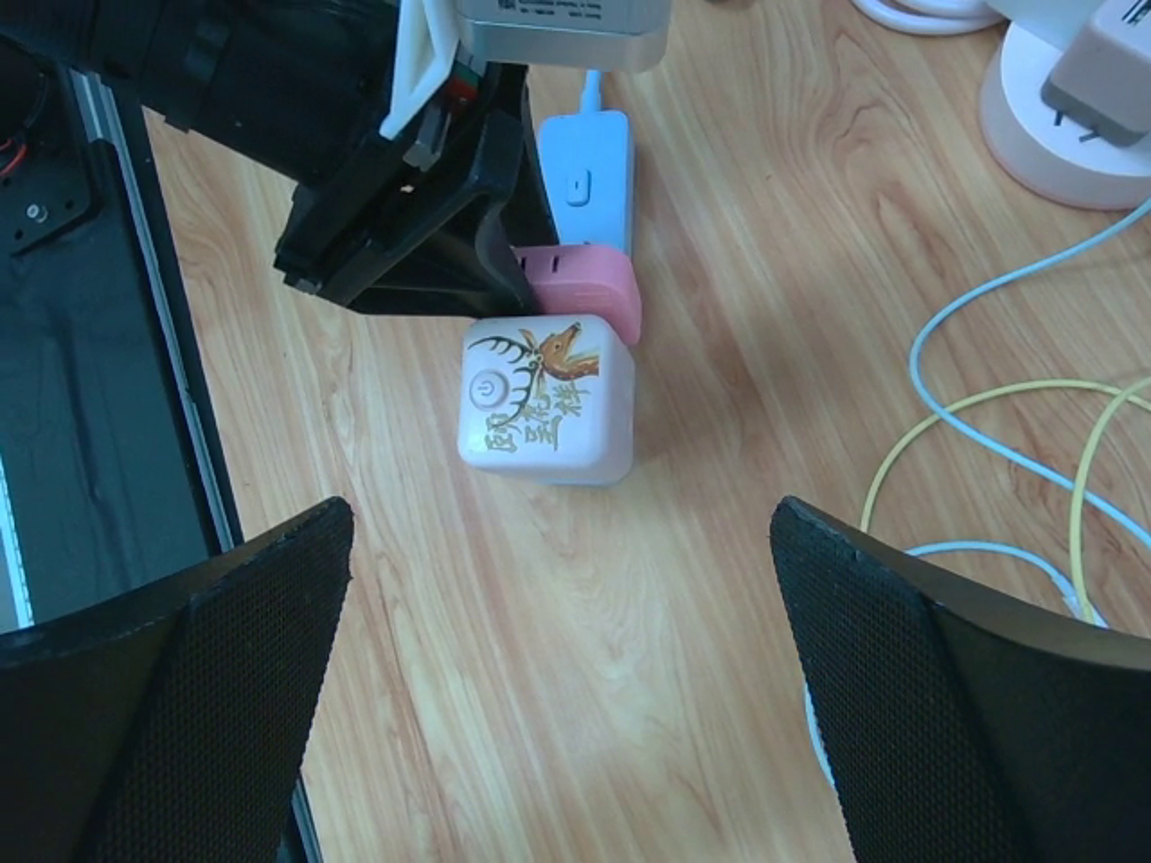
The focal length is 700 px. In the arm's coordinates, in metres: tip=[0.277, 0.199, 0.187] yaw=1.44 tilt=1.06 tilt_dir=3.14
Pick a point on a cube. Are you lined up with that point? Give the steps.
Cube: at (545, 400)
Where the gripper would land, going straight down: (650, 541)
Error right in the image ≈ -0.026 m
Error up in the image ≈ 0.047 m
Image right, in the arm's axes = (cos(yaw), sin(yaw)) = (cos(1.44), sin(1.44)) = (0.130, 0.991)
Image up, in the arm's axes = (-sin(yaw), cos(yaw)) = (-0.991, 0.130)
Move = error right * image right + error up * image up = -0.026 * (0.130, 0.991) + 0.047 * (-0.991, 0.130) = (-0.050, -0.020) m
Target = tip + move = (0.277, 0.199) + (-0.050, -0.020) = (0.227, 0.179) m
Distance to move = sqrt((-0.050)^2 + (-0.020)^2) = 0.054 m
Lined up (within 0.02 m)? 0.054 >= 0.02, so no
